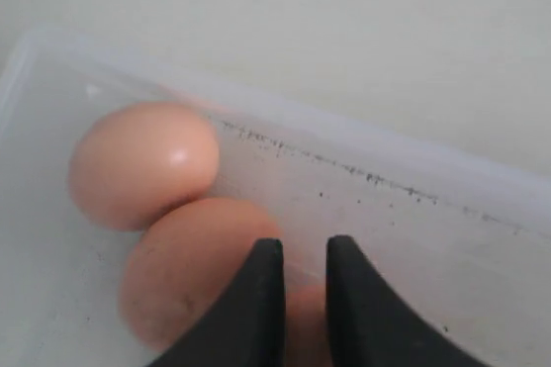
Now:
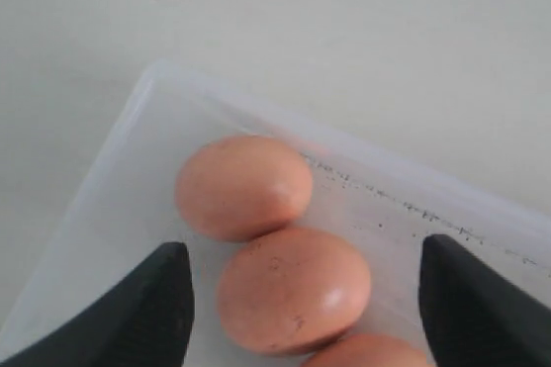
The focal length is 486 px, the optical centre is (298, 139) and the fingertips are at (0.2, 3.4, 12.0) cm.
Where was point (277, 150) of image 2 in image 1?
[179, 119]
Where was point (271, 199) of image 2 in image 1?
[170, 176]
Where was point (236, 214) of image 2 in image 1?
[132, 197]
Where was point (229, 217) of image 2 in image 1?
[124, 201]
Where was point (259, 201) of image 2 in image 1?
[156, 179]
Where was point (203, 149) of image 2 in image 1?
[97, 124]
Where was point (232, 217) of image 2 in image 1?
[128, 201]
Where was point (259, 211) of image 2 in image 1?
[157, 191]
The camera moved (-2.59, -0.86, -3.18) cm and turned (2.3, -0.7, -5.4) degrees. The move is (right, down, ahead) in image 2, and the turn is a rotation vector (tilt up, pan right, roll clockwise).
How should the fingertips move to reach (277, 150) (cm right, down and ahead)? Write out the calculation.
In image 1: (179, 119)
Lens distortion: small
Without the rotation = (179, 119) rotated by (-2.3, 0.7, 5.4) degrees = (187, 128)
Shift in x = 187 - 277 = -90 px
Pixels from centre = 187 - 298 = -111 px
Depth = (focal length × move right - pixels from centre × move ahead) / shift = (486 × (-2.59) - (-111) × (-3.18)) / (-90) = (-1258.74 - 352.98) / (-90) = -1611.72 / (-90) = 17.9 cm
Right of the camera = (x - centre x) × depth / focal length = (277 - 298) × 17.9 / 486 = -0.8 cm
Down from the camera = (y - centre y) × depth / focal length = (150 - 139) × 17.9 / 486 = 0.4 cm
Offset = (right, down, depth) - fingertips = (-0.8, 0.4, 17.9) - (0.2, 3.4, 12.0) = (-1.0, -3.0, 5.9) cm
Between the fingers? no
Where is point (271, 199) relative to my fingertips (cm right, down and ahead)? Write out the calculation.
In image 1: (170, 176)
Lens distortion: small
Without the rotation = (170, 176) rotated by (-2.3, 0.7, 5.4) degrees = (172, 184)
Shift in x = 172 - 271 = -99 px
Pixels from centre = 172 - 298 = -126 px
Depth = (focal length × move right - pixels from centre × move ahead) / shift = (486 × (-2.59) - (-126) × (-3.18)) / (-99) = (-1258.74 - 400.68) / (-99) = -1659.42 / (-99) = 16.8 cm
Right of the camera = (x - centre x) × depth / focal length = (271 - 298) × 16.8 / 486 = -0.9 cm
Down from the camera = (y - centre y) × depth / focal length = (199 - 139) × 16.8 / 486 = 2.1 cm
Offset = (right, down, depth) - fingertips = (-0.9, 2.1, 16.8) - (0.2, 3.4, 12.0) = (-1.1, -1.3, 4.8) cm
Between the fingers? no
